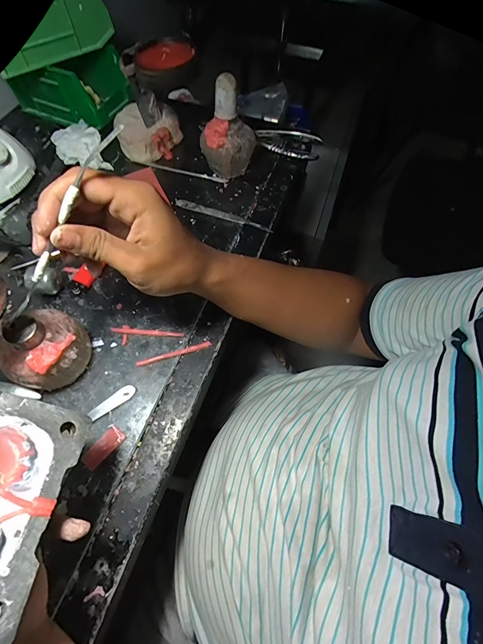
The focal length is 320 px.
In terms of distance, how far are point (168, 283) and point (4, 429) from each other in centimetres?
14.9

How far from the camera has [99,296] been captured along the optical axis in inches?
14.95

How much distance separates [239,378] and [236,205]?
0.839ft

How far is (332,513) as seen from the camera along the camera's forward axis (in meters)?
0.260

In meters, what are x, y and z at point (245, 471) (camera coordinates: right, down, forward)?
(0.004, 0.148, 0.321)

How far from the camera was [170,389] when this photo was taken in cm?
33.3

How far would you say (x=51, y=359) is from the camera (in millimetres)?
289

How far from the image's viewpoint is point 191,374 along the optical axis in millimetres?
339

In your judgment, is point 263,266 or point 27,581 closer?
point 27,581

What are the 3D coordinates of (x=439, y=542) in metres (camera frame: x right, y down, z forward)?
(0.114, 0.127, 0.186)

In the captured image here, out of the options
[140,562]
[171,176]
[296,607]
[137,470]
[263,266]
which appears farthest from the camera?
[171,176]

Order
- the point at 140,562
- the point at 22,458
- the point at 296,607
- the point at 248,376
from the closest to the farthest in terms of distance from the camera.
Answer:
the point at 22,458, the point at 296,607, the point at 140,562, the point at 248,376

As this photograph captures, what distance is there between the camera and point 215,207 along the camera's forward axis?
442mm

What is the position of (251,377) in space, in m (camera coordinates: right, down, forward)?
(0.016, 0.089, 0.523)

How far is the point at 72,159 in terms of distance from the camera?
1.488 ft

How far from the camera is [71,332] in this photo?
12.16 inches

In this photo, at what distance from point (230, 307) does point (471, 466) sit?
0.755 feet

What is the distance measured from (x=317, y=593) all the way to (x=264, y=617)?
0.074 m

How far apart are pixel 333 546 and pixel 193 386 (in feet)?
0.593

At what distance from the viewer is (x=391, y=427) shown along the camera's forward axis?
0.252 m

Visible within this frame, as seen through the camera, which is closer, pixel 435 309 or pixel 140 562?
pixel 435 309

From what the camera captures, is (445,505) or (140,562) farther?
(140,562)

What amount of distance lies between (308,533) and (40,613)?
0.194m
